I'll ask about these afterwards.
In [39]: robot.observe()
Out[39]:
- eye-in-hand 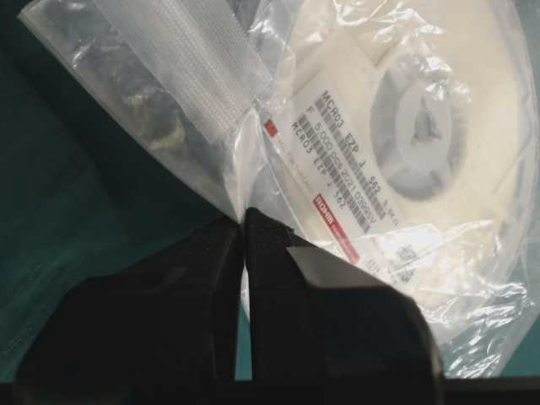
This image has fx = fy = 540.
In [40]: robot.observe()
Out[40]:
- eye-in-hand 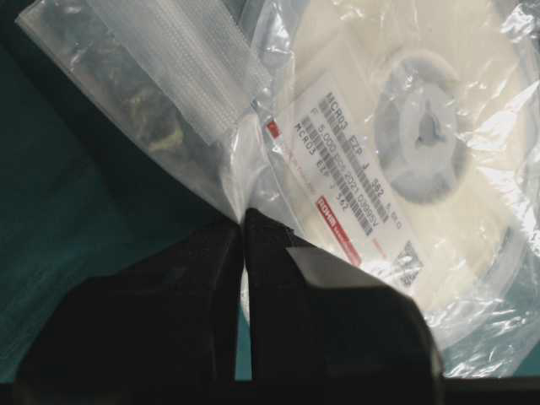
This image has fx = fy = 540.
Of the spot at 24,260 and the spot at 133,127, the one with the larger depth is the spot at 133,127.
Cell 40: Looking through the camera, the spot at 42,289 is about 138 mm away.
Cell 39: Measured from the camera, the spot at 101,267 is 148 mm away.
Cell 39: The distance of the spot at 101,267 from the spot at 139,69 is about 59 mm.
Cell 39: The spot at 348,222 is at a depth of 191 mm.
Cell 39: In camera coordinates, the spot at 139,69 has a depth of 160 mm.
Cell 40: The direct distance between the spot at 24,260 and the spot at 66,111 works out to 39 mm.
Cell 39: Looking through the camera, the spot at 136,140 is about 165 mm away.
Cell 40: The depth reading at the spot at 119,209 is 149 mm.
